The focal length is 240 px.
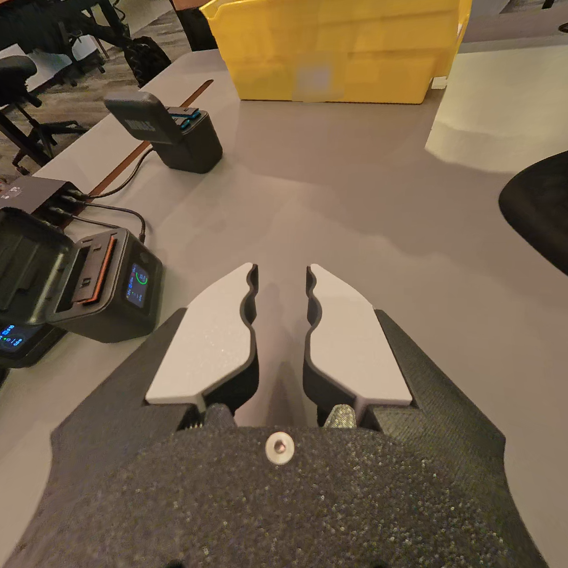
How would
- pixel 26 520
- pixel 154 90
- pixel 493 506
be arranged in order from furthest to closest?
pixel 154 90 → pixel 26 520 → pixel 493 506

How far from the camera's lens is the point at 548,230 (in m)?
0.161

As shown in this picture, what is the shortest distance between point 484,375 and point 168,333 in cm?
16.8

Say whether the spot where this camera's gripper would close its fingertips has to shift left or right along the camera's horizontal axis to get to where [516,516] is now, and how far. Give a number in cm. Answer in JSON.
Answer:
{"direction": "right", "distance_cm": 4.4}

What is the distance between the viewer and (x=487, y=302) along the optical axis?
0.157 meters

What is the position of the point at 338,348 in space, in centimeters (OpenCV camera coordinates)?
(1.8, 2.1, 7.6)

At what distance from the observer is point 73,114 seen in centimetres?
254.3

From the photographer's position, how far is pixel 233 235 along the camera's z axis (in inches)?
9.09

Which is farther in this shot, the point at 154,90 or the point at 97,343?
the point at 154,90

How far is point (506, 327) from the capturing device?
0.148m

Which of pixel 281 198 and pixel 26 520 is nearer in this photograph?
pixel 26 520

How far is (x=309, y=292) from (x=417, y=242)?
0.388 ft

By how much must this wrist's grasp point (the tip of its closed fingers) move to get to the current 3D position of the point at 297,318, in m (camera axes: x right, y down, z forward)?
(0.011, 0.035, 0.032)

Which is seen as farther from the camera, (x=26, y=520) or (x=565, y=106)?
(x=565, y=106)

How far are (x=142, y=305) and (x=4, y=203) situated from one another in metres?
0.281

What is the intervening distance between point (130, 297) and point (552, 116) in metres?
0.415

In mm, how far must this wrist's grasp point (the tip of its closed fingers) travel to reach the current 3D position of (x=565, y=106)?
338

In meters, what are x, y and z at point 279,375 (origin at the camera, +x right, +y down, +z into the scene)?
(-0.003, 0.060, 0.158)

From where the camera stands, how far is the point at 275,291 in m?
0.191

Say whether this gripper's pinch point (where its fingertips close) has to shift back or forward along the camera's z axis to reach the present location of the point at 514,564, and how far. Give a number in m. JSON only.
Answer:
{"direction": "back", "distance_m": 0.105}

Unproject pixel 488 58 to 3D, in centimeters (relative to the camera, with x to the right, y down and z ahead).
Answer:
(26.3, -29.1, 30.7)

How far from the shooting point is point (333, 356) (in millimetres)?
74

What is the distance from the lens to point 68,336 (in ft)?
0.669

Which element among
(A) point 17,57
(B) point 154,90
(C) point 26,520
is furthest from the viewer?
(A) point 17,57

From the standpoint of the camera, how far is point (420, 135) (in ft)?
0.838

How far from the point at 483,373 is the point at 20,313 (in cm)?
28.5
